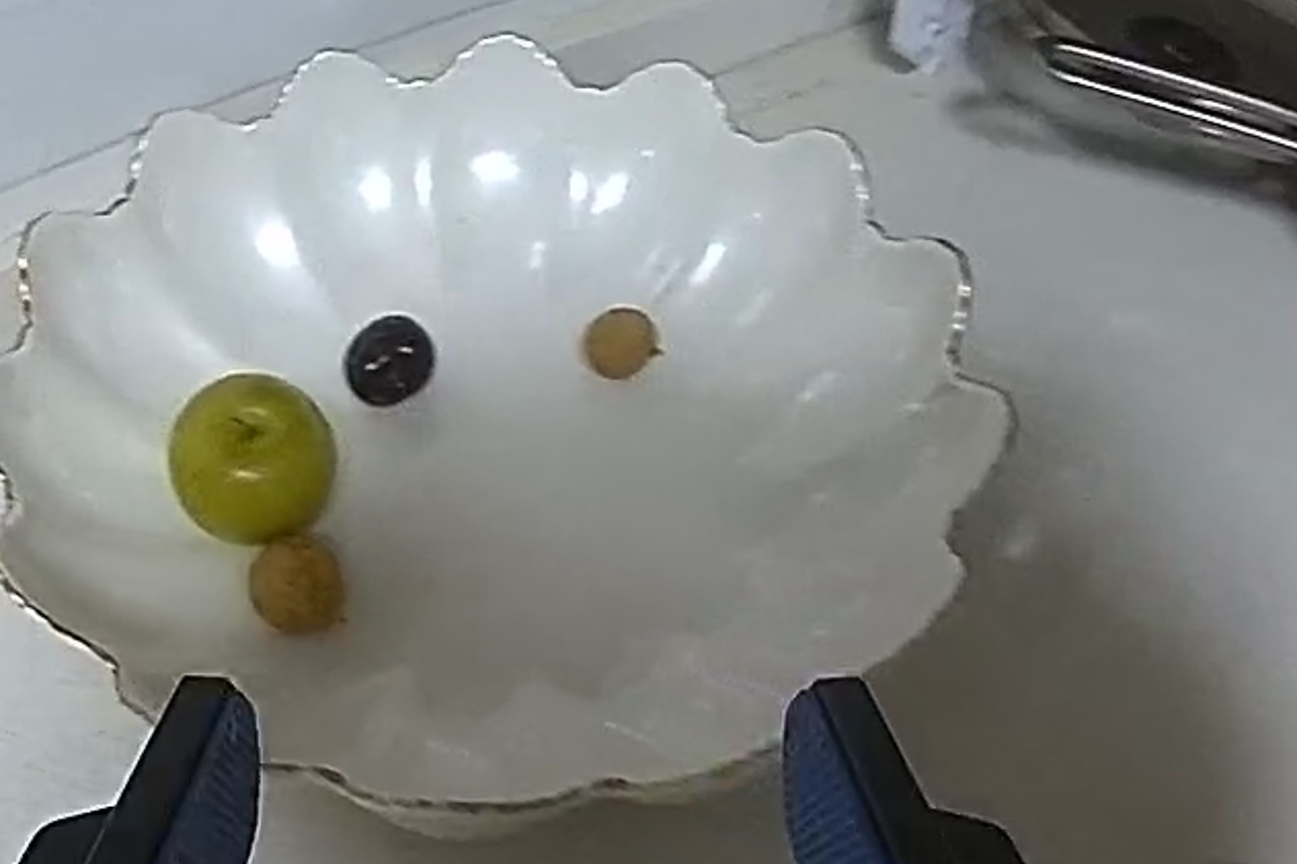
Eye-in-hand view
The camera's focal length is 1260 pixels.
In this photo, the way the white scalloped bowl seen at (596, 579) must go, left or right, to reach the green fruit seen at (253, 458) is left.
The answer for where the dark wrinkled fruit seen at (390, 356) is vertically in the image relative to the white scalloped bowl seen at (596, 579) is up.
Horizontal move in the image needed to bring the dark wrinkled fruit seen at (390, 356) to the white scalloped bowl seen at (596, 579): right.
